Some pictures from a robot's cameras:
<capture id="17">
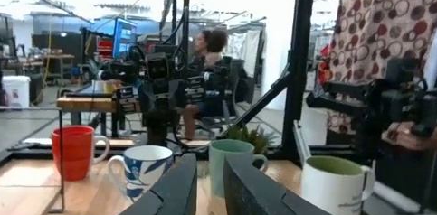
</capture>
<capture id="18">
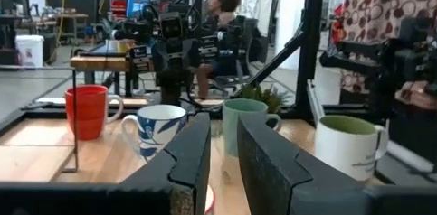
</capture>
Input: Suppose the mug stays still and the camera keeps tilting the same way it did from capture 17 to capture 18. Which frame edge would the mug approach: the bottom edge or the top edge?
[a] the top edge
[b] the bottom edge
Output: a
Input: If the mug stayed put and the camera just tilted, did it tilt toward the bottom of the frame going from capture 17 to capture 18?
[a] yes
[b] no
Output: a
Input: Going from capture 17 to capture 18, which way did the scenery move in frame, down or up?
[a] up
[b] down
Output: a
